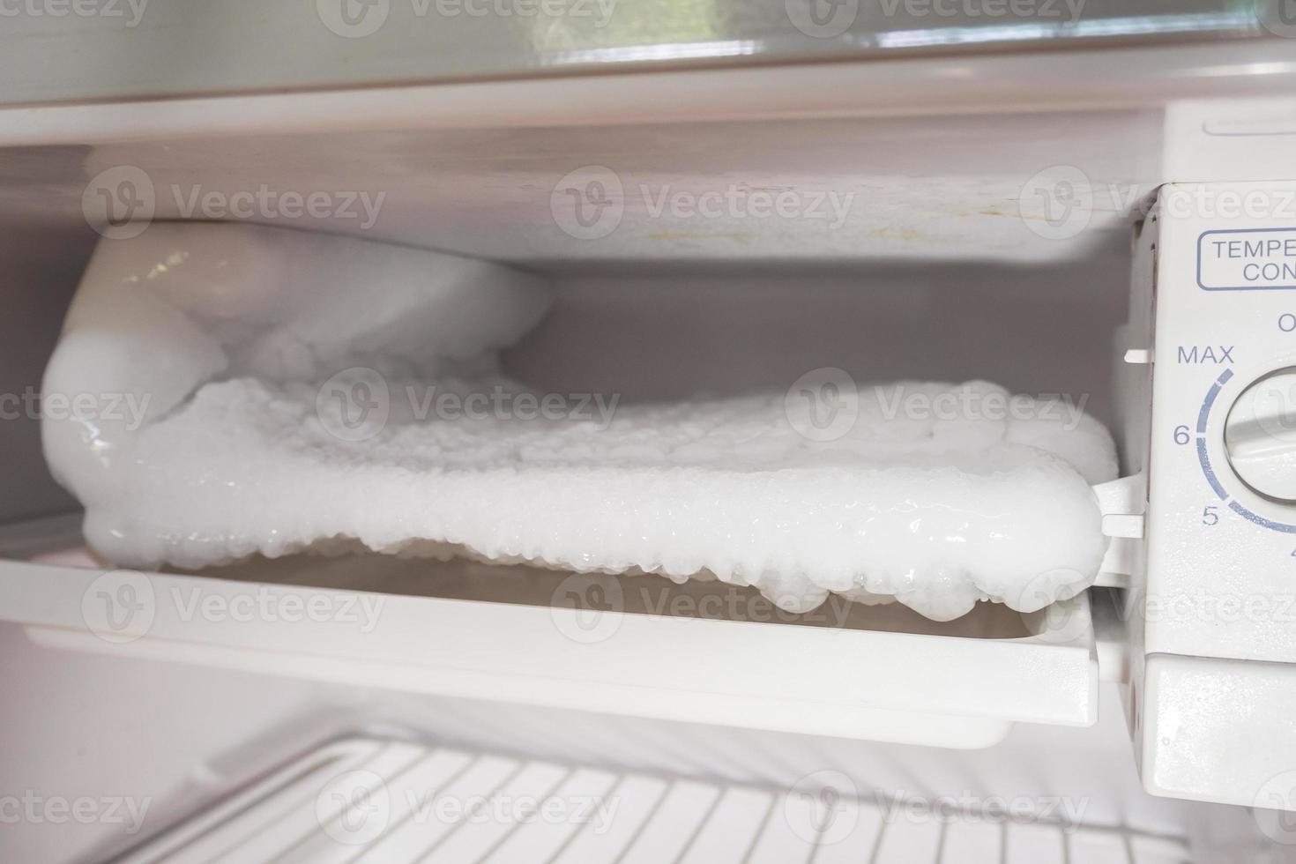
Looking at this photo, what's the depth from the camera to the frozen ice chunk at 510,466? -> 37.3 cm
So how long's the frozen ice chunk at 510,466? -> 34.0 cm
